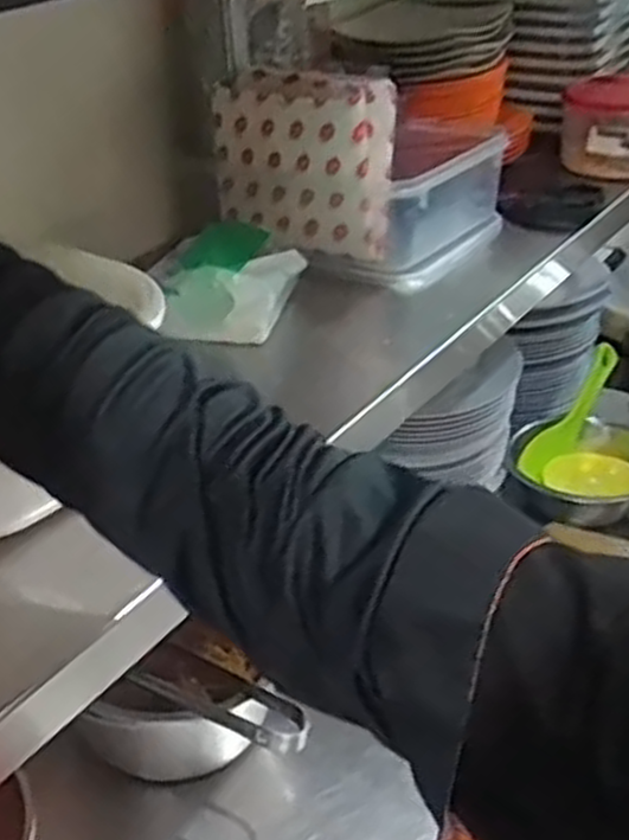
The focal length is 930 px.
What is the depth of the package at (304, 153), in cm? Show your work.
Endpoints: (306, 70), (306, 253)
Real size: about 13.8 cm
Size in the image = 253 - 70 = 183 px
Distance from the camera = focal length * real size / size in the image = 930 * 13.8 / 183 = 70.1 cm
